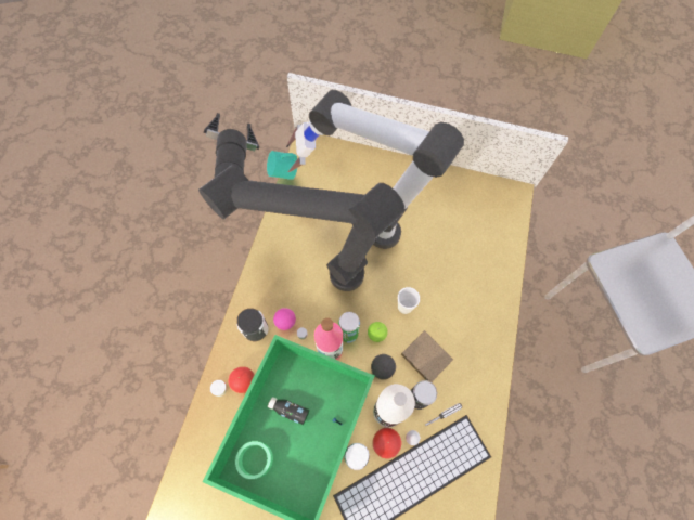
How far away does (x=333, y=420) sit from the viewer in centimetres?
131.5

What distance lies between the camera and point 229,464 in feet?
4.203

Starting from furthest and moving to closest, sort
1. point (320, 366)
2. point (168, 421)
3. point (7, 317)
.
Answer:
point (7, 317)
point (168, 421)
point (320, 366)

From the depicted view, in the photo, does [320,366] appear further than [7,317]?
No

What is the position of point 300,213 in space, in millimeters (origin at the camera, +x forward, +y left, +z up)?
(1019, 100, 101)

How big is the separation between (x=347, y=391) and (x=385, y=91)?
200.7 centimetres

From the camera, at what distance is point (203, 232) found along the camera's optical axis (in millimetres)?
2392

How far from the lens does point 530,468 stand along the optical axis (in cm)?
195.6

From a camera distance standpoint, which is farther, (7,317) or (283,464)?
(7,317)

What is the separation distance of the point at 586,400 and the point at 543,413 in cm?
21.5

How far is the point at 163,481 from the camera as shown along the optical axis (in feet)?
4.158

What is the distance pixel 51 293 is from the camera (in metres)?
2.260

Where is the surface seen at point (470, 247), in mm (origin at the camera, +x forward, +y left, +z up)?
(1548, -418, 42)

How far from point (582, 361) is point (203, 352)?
1.775 meters

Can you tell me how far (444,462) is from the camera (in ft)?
4.163

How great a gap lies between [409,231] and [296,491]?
861mm

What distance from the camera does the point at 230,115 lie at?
8.821ft
